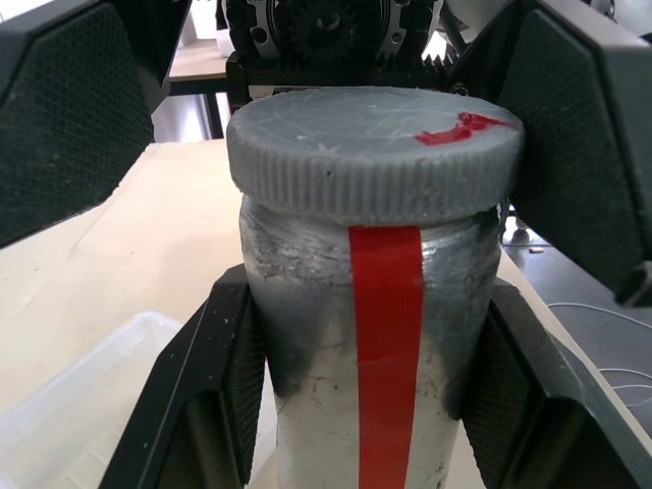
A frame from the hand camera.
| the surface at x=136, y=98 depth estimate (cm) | 7.0 |
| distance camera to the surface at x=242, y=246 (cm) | 7.0 |
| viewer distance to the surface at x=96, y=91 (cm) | 6.1 |
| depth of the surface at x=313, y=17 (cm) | 10.2 |
